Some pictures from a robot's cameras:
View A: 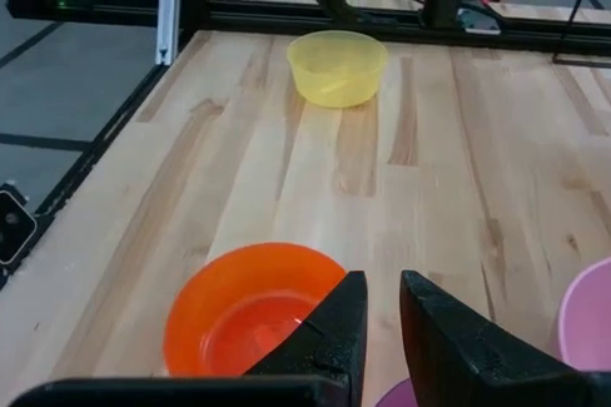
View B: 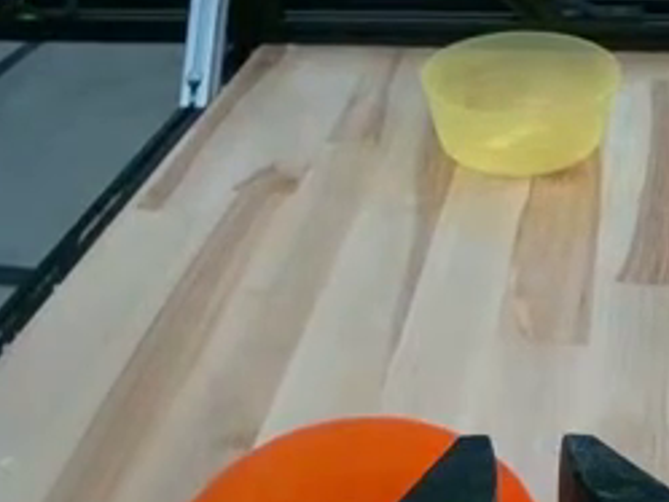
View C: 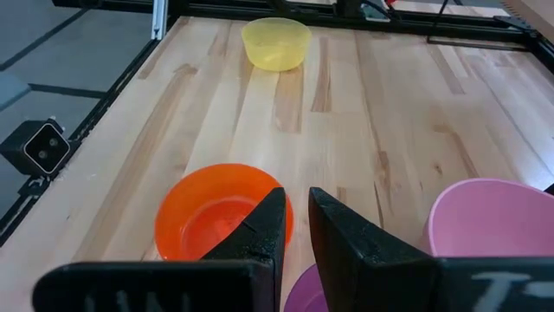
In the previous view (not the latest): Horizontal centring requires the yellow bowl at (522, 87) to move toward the left.
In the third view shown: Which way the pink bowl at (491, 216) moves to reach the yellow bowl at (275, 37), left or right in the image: left.
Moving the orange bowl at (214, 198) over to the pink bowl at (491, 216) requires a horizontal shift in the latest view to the right.
